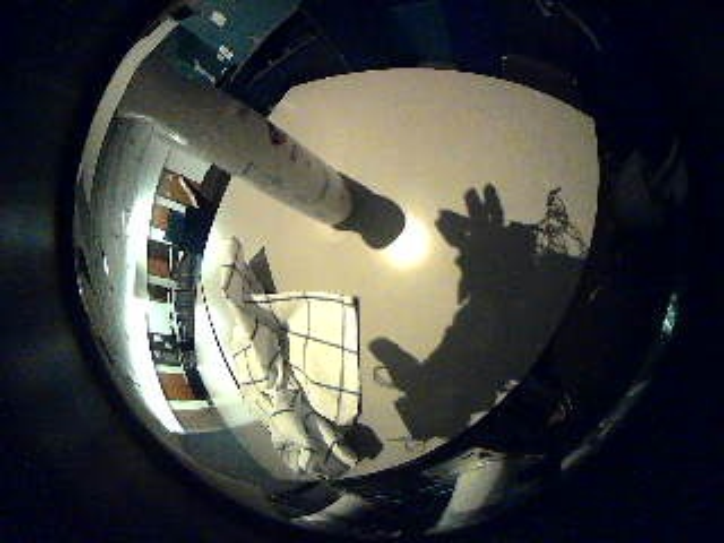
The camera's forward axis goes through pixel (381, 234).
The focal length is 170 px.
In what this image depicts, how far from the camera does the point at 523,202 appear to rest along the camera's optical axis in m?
0.13

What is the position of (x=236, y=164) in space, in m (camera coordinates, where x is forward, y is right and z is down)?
(0.093, -0.105, -0.046)

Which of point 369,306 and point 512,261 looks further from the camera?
point 369,306

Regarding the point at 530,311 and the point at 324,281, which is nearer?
the point at 530,311

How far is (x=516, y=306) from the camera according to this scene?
112mm

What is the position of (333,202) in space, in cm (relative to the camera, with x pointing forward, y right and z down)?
(17.0, -5.1, -2.6)

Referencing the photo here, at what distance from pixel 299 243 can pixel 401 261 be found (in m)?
0.15

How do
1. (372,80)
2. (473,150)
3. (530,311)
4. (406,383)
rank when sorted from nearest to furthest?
(530,311)
(406,383)
(473,150)
(372,80)

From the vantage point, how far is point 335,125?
0.26 metres

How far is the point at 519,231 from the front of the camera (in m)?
0.13

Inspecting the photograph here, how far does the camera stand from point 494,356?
0.353 feet

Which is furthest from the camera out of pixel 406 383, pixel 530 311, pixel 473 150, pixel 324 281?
pixel 324 281

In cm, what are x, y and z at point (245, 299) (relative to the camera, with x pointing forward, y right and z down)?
(17.8, -18.5, 9.7)

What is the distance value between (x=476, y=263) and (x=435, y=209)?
64 millimetres

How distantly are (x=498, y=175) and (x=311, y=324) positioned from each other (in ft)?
0.89

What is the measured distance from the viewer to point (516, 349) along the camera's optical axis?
0.331 feet

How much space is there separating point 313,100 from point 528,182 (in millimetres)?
462

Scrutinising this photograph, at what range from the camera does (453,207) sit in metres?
0.16

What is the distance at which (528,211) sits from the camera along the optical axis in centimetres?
12.5

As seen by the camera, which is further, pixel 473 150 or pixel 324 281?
pixel 324 281

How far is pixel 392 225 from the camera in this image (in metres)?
0.18

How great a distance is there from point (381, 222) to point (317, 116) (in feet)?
0.94

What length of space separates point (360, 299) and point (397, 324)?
45mm
